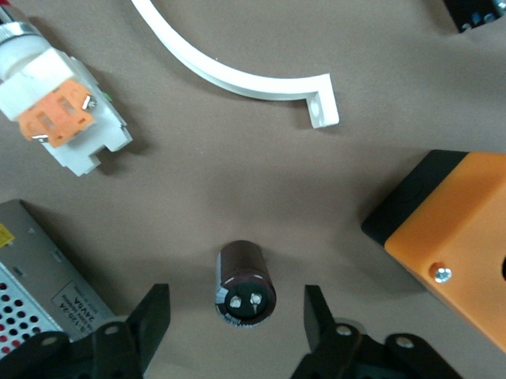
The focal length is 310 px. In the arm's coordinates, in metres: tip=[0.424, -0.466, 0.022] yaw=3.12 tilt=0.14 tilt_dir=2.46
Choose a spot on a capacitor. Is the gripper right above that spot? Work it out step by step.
Capacitor: pixel (246, 287)
Going straight down, the gripper lands at: (236, 308)
Offset right in the picture: about 0.005 m
Offset up in the picture: about 0.020 m
Picture right, in the arm's axes = (cos(yaw), sin(yaw)) = (cos(3.12), sin(3.12)) = (-1.000, 0.022)
Picture up, in the arm's axes = (-sin(yaw), cos(yaw)) = (-0.022, -1.000)
Move = offset right * picture right + offset up * picture up = 0.005 * (-1.000, 0.022) + 0.020 * (-0.022, -1.000) = (-0.005, -0.020) m
Goal = tip + move = (0.424, -0.466) + (-0.005, -0.020) = (0.419, -0.486) m
Length of the move = sqrt((-0.005)^2 + (-0.020)^2) = 0.021 m
Lined up (within 0.02 m)? 0.021 >= 0.02, so no
